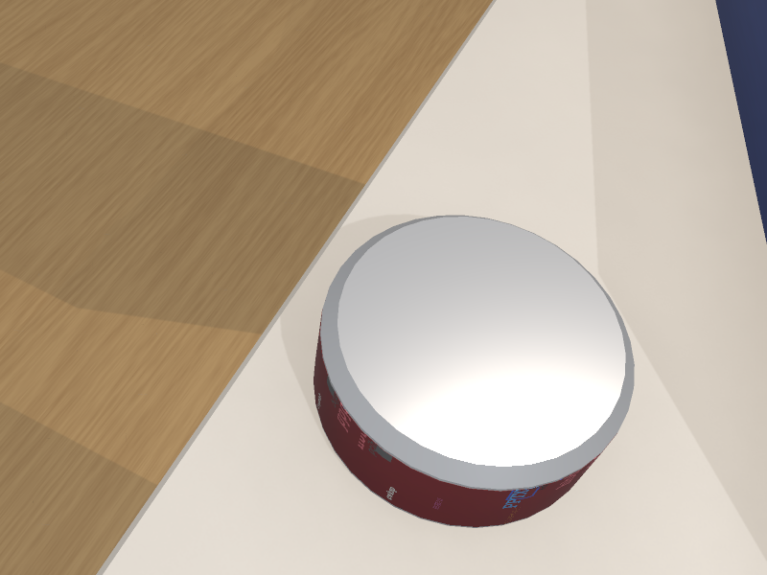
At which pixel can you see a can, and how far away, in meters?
[469,370], 0.203 meters

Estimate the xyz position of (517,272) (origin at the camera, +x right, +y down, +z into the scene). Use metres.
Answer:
(0.037, -0.004, 0.224)

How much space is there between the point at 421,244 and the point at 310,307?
0.149 feet

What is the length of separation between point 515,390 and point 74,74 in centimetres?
145.5

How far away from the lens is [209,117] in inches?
56.95

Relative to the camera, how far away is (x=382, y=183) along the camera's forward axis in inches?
11.20

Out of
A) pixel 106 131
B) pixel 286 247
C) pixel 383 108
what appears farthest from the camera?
pixel 383 108

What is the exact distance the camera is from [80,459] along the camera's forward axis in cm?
105.0

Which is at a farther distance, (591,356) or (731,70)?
(731,70)

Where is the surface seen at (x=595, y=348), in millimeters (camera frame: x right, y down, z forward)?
(56, 16, 213)

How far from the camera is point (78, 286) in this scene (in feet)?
3.948

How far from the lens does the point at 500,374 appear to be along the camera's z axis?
0.204 m

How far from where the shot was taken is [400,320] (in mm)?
209

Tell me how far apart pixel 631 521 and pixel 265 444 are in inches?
4.08

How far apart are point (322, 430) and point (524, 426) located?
6.0cm

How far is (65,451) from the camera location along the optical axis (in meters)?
1.054

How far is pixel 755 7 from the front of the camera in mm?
339

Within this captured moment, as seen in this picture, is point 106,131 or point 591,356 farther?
point 106,131
